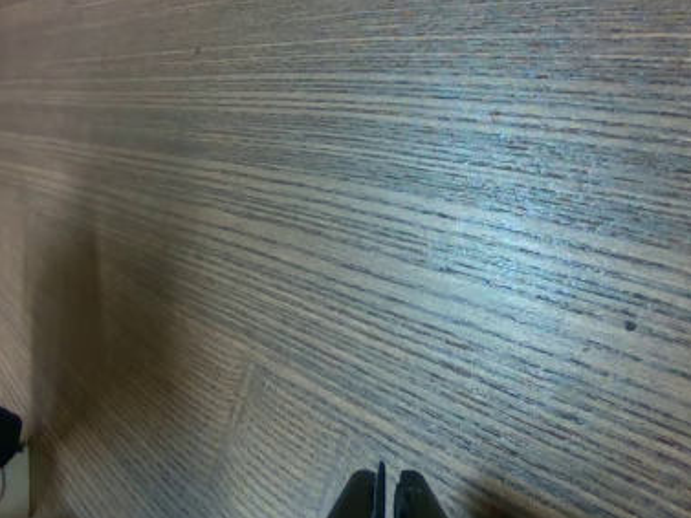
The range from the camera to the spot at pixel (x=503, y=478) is 9.5 cm.
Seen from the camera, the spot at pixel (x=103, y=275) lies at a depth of 20.7 cm.
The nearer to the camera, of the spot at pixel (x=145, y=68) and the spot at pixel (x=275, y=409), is the spot at pixel (x=275, y=409).
